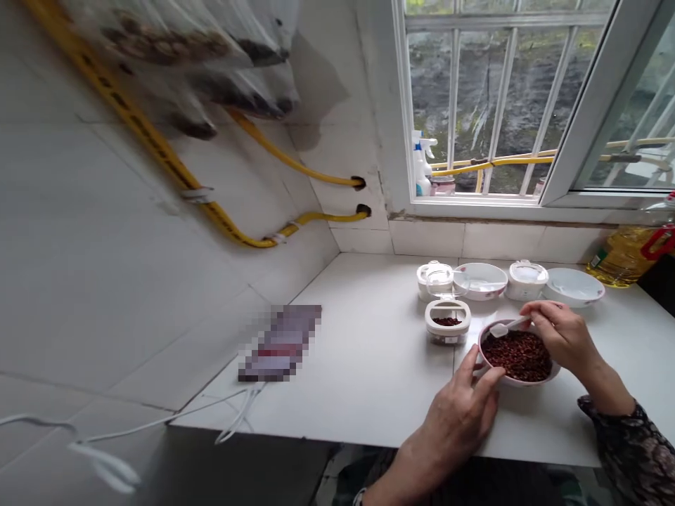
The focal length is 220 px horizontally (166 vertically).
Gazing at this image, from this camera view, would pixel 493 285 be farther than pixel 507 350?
Yes

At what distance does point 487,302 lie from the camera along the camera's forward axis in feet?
1.34

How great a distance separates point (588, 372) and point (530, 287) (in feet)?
0.71

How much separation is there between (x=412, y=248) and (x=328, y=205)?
0.848 ft

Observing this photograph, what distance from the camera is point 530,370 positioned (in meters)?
0.23

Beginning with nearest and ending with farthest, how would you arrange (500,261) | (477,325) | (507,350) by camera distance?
1. (507,350)
2. (477,325)
3. (500,261)

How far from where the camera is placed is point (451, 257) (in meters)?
0.56

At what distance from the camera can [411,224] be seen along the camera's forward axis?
55.3cm

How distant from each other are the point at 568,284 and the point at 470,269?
238 mm

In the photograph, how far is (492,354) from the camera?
285 millimetres

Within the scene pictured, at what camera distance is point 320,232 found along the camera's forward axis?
0.63m

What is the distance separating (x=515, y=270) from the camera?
0.35 metres

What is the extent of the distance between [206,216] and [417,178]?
0.43m

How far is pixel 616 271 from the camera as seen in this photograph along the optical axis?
30.6cm

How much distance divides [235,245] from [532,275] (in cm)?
52.4

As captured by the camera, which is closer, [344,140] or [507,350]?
[507,350]

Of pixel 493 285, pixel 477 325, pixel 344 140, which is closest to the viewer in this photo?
pixel 477 325

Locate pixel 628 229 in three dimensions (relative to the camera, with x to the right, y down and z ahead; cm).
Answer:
(57.8, -6.9, 26.2)

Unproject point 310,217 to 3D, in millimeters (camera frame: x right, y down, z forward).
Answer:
(-54, -107, 581)

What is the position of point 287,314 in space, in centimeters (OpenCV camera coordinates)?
(-9.2, 16.7, 54.3)

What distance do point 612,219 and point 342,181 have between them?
650mm

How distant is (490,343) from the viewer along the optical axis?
304 mm
